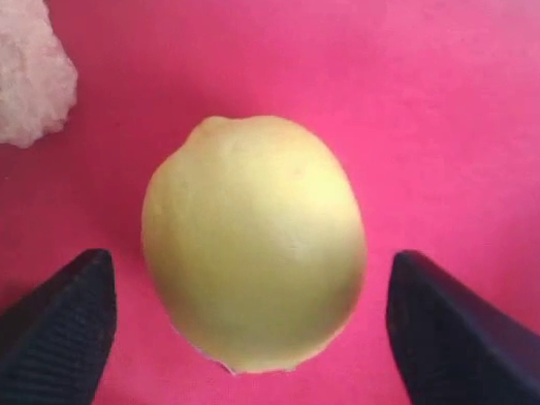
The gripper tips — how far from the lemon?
approx. 2.0 centimetres
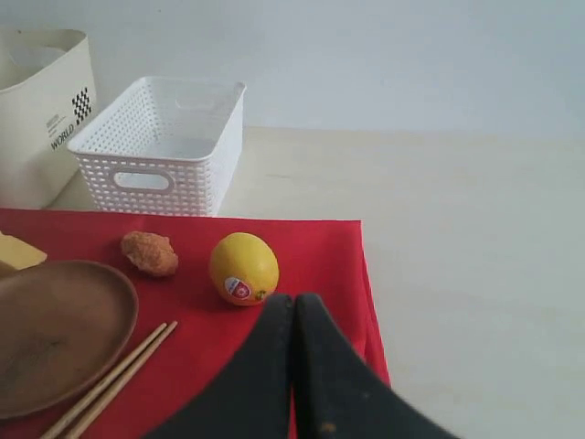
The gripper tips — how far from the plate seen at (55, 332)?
approx. 31.0 centimetres
